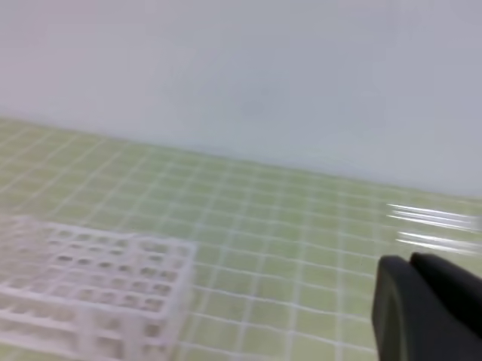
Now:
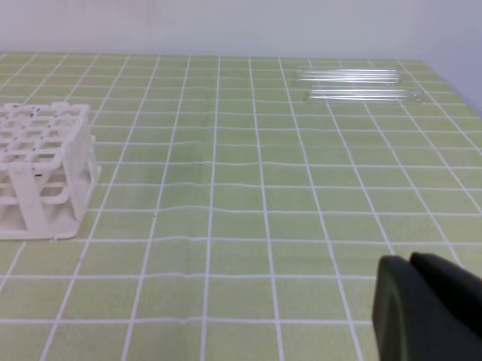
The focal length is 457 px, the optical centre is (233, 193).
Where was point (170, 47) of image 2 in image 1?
[269, 158]
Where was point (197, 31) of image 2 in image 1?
[296, 148]
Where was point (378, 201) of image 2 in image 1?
out of view
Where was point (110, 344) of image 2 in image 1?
out of view
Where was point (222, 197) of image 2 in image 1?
[299, 352]
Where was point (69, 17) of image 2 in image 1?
[185, 121]
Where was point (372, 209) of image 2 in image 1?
out of view
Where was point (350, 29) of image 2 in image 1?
[447, 169]
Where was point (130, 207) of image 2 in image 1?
[214, 347]
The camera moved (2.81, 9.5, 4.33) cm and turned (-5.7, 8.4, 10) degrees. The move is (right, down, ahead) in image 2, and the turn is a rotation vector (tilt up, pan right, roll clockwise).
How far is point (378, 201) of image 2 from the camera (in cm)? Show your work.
In image 1: out of view, so can't triangulate
Depth by eye ≈ 41.7 cm
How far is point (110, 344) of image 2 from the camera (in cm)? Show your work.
In image 1: out of view, so can't triangulate
Depth by eye ≈ 28.0 cm
